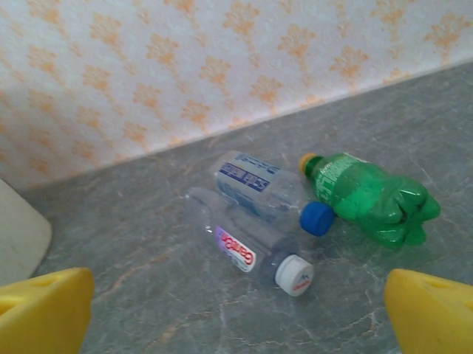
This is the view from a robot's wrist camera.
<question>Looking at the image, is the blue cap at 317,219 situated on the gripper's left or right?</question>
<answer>Right</answer>
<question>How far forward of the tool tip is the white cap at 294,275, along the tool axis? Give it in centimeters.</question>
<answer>11.1 centimeters</answer>
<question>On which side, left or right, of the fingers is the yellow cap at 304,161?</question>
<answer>Right</answer>
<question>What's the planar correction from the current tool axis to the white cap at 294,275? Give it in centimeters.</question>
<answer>4.6 centimeters to the right and 10.9 centimeters down</answer>
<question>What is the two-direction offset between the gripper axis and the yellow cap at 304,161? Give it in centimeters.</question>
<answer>8.0 centimeters to the right and 6.8 centimeters down</answer>
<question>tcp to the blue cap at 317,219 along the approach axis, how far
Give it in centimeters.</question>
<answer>15.8 centimeters</answer>
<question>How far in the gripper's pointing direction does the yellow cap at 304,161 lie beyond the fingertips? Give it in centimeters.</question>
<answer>25.7 centimeters</answer>
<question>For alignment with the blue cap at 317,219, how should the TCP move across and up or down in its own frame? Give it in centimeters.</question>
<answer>7.3 centimeters to the right and 8.5 centimeters down</answer>
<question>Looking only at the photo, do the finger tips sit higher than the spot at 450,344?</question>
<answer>Yes</answer>
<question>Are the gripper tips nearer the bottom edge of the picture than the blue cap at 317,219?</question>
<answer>Yes</answer>
